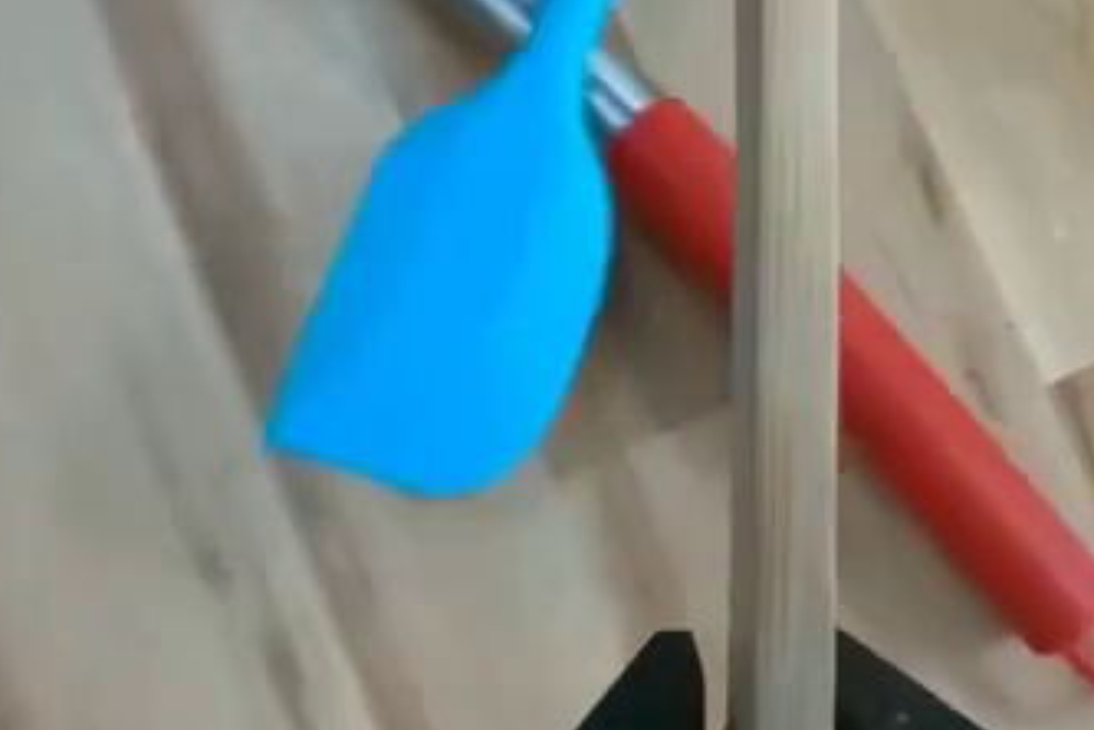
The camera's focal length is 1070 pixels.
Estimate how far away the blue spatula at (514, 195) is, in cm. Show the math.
Real size ≈ 3.6 cm
Edges: (393, 141), (609, 238)
Size in the image = √((609 - 393)² + (238 - 141)²) = 237 px
Depth = focal length · real size / size in the image = 1070 · 3.6 / 237 = 16.3 cm
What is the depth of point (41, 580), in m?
0.183
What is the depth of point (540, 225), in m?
0.158
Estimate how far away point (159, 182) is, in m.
0.191
